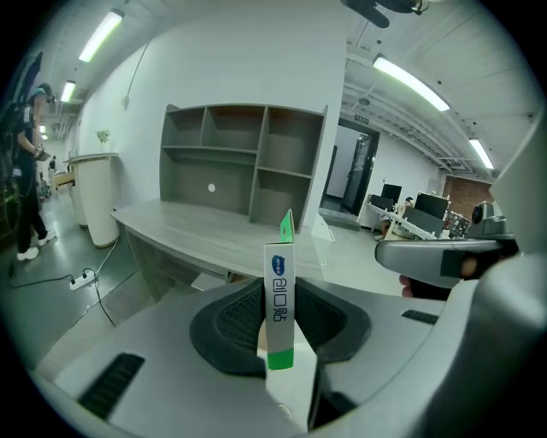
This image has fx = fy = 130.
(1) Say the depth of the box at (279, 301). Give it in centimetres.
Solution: 8.9 centimetres.
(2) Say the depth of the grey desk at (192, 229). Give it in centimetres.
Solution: 46.7 centimetres.
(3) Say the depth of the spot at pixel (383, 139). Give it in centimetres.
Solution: 242.2 centimetres.
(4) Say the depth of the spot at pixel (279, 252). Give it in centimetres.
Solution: 9.6 centimetres.
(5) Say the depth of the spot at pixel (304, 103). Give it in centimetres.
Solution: 51.8 centimetres.
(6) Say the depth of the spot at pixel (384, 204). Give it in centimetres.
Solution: 230.3 centimetres.
